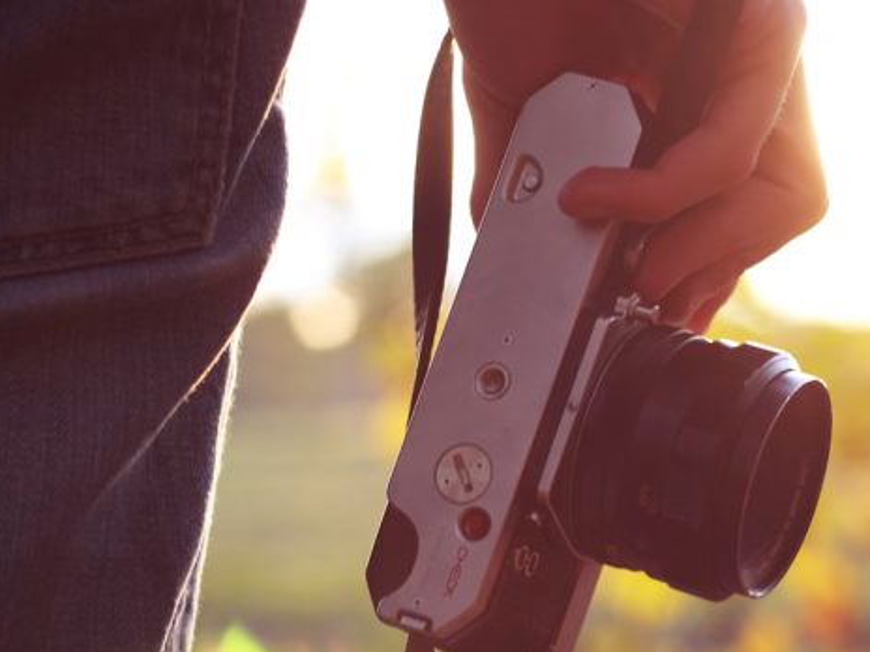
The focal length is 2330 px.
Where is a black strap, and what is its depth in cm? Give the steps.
Location: (430, 212)
Edge pixels: (411, 411), (449, 32)
Size in pixels = sqrt((449 - 411)^2 + (411 - 32)^2) = 381 px
True size ≈ 9.4 cm
Distance from the camera = focal length * true size / size in pixels = 2330 * 9.4 / 381 = 57.5 cm
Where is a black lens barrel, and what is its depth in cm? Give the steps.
Location: (700, 461)
Edge pixels: (675, 587), (720, 341)
Size in pixels = sqrt((720 - 675)^2 + (587 - 341)^2) = 250 px
True size ≈ 5.8 cm
Distance from the camera = focal length * true size / size in pixels = 2330 * 5.8 / 250 = 54.1 cm
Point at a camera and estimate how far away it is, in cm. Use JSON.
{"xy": [580, 428], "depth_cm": 54.0}
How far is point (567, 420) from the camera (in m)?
0.540
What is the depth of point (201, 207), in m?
0.455
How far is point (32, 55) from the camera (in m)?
0.439
